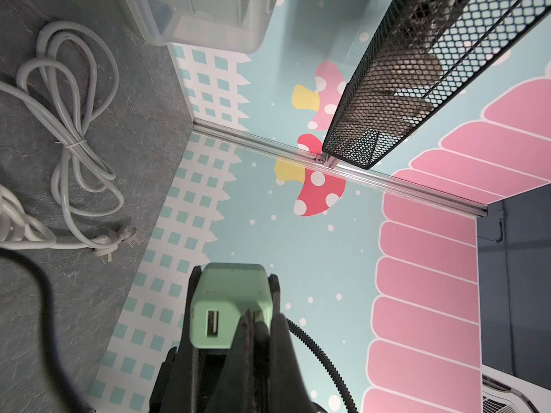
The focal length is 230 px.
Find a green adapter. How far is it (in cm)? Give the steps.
Location: (231, 291)
Endpoints: (190, 305), (272, 307)
Span in the image = √((272 - 190)² + (307 - 305)²) = 82 px
Actual span ≈ 3.9 cm
Distance = focal length × actual span / span in the image = 230 × 3.9 / 82 = 10.9 cm
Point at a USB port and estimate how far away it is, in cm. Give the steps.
Location: (213, 314)
Endpoints: (212, 336), (213, 310)
Span in the image = √((213 - 212)² + (336 - 310)²) = 26 px
Actual span ≈ 1.2 cm
Distance = focal length × actual span / span in the image = 230 × 1.2 / 26 = 10.6 cm
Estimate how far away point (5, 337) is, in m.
0.273
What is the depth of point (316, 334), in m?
0.605
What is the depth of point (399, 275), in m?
0.664
